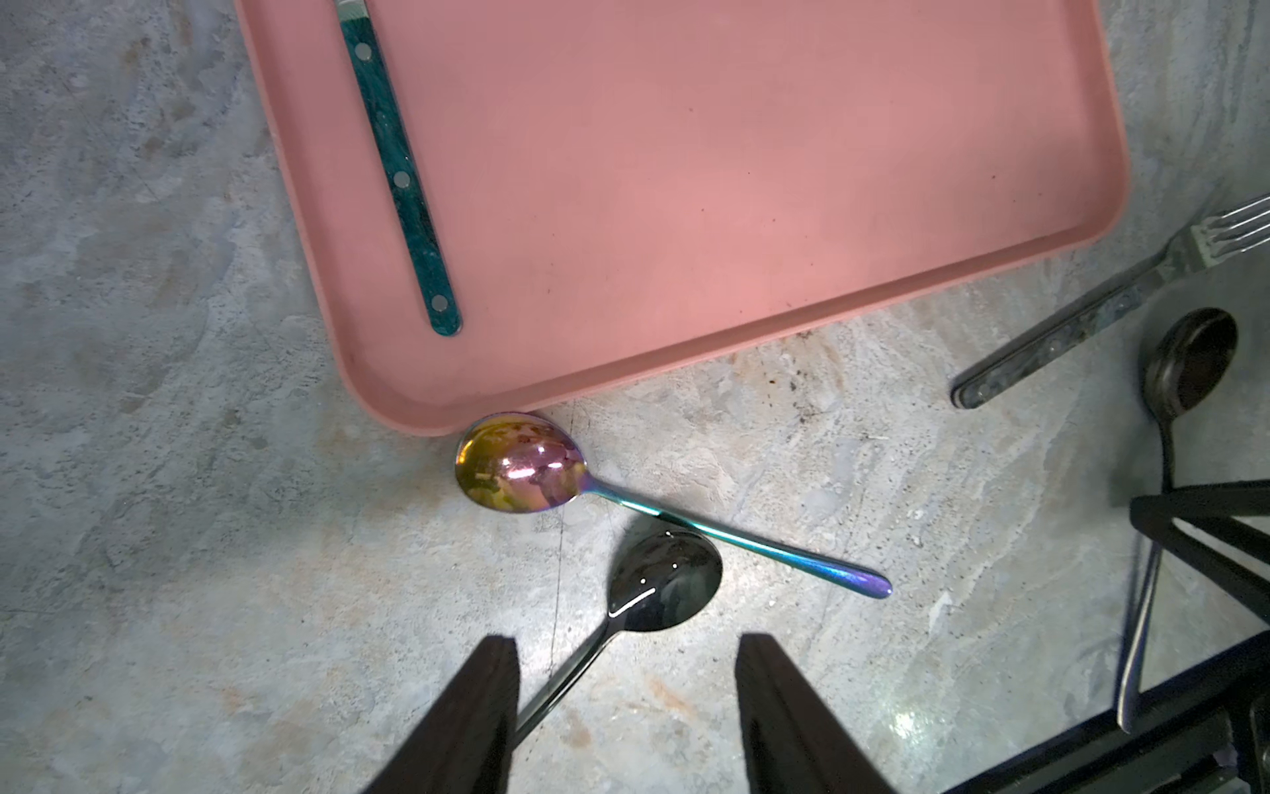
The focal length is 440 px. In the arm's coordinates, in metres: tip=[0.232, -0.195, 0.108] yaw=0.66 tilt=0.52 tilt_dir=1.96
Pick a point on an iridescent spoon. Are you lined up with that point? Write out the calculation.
Iridescent spoon: at (520, 464)
Spot straight below the gripper: (592, 531)
Gap right in the picture: about -0.029 m
Gap up in the picture: about 0.030 m
Picture right, in the arm's axes = (cos(yaw), sin(yaw)) = (cos(0.66), sin(0.66)) = (0.790, 0.613)
Picture up, in the arm's axes = (-sin(yaw), cos(yaw)) = (-0.613, 0.790)
Move = gap right * picture right + gap up * picture up = -0.029 * (0.790, 0.613) + 0.030 * (-0.613, 0.790) = (-0.041, 0.006) m
Target = tip + move = (0.232, -0.195) + (-0.041, 0.006) = (0.191, -0.189) m
Length of the move = sqrt((-0.041)^2 + 0.006^2) = 0.041 m
Lined up (within 0.02 m)? 0.041 >= 0.02, so no
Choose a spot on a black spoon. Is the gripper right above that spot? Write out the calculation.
Black spoon: at (667, 581)
Spot straight below the gripper: (592, 531)
Gap right in the picture: about 0.030 m
Gap up in the picture: about -0.015 m
Picture right, in the arm's axes = (cos(yaw), sin(yaw)) = (cos(0.66), sin(0.66)) = (0.790, 0.613)
Picture up, in the arm's axes = (-sin(yaw), cos(yaw)) = (-0.613, 0.790)
Move = gap right * picture right + gap up * picture up = 0.030 * (0.790, 0.613) + (-0.015) * (-0.613, 0.790) = (0.033, 0.007) m
Target = tip + move = (0.232, -0.195) + (0.033, 0.007) = (0.265, -0.188) m
Length of the move = sqrt(0.033^2 + 0.007^2) = 0.034 m
Lined up (within 0.02 m)? 0.034 >= 0.02, so no
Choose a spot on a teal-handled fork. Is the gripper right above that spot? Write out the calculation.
Teal-handled fork: at (401, 179)
Spot straight below the gripper: (592, 531)
Gap right in the picture: about -0.076 m
Gap up in the picture: about 0.136 m
Picture right, in the arm's axes = (cos(yaw), sin(yaw)) = (cos(0.66), sin(0.66)) = (0.790, 0.613)
Picture up, in the arm's axes = (-sin(yaw), cos(yaw)) = (-0.613, 0.790)
Move = gap right * picture right + gap up * picture up = -0.076 * (0.790, 0.613) + 0.136 * (-0.613, 0.790) = (-0.143, 0.061) m
Target = tip + move = (0.232, -0.195) + (-0.143, 0.061) = (0.089, -0.134) m
Length of the move = sqrt((-0.143)^2 + 0.061^2) = 0.155 m
Lined up (within 0.02 m)? 0.155 >= 0.02, so no
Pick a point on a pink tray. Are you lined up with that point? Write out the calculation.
Pink tray: at (756, 173)
Spot straight below the gripper: (592, 531)
Gap right in the picture: about 0.076 m
Gap up in the picture: about 0.153 m
Picture right, in the arm's axes = (cos(yaw), sin(yaw)) = (cos(0.66), sin(0.66)) = (0.790, 0.613)
Picture up, in the arm's axes = (-sin(yaw), cos(yaw)) = (-0.613, 0.790)
Move = gap right * picture right + gap up * picture up = 0.076 * (0.790, 0.613) + 0.153 * (-0.613, 0.790) = (-0.034, 0.167) m
Target = tip + move = (0.232, -0.195) + (-0.034, 0.167) = (0.198, -0.028) m
Length of the move = sqrt((-0.034)^2 + 0.167^2) = 0.170 m
Lined up (within 0.02 m)? 0.170 >= 0.02, so no
